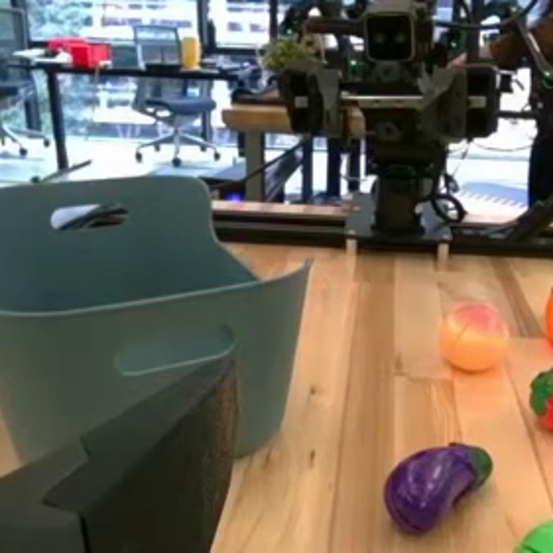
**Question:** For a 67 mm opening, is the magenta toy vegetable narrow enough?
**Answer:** yes

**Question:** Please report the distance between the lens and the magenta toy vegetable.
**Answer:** approx. 335 mm

